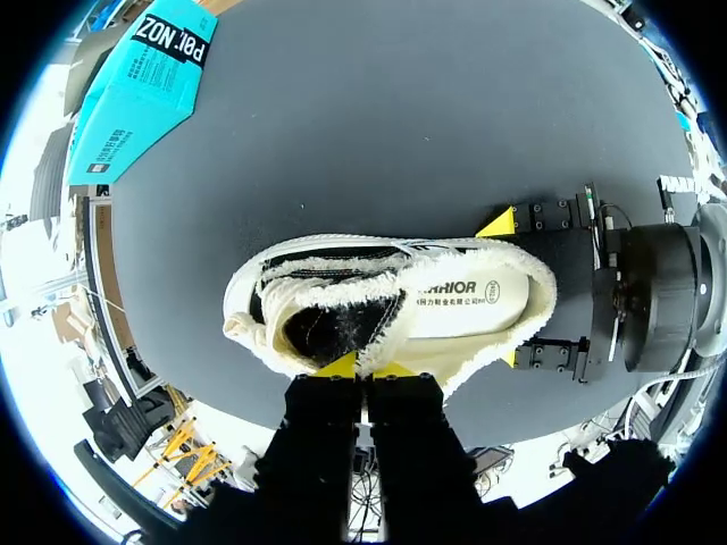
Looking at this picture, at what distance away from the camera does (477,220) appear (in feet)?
0.567

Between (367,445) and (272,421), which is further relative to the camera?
(272,421)

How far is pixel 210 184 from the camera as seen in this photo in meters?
0.217

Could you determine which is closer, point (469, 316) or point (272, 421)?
point (469, 316)

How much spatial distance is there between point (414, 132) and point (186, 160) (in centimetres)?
27.2

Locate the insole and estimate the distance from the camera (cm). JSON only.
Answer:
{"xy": [465, 300], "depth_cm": 16.0}

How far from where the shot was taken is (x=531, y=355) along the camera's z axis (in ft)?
0.438

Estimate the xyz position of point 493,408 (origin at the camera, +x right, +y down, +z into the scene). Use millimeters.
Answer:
(136, 151, 197)

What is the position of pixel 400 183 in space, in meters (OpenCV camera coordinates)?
(0.027, -0.066, 0.180)

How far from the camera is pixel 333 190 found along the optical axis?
0.192 m

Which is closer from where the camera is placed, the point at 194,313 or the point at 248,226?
the point at 248,226

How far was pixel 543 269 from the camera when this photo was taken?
12.6 cm

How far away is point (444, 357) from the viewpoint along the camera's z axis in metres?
0.142

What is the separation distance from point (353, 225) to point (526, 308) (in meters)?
0.150

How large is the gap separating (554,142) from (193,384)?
579 millimetres

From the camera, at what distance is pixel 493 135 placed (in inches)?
6.16

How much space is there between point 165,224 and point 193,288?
10.6cm

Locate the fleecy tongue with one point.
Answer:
(379, 334)

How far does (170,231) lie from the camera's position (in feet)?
0.797
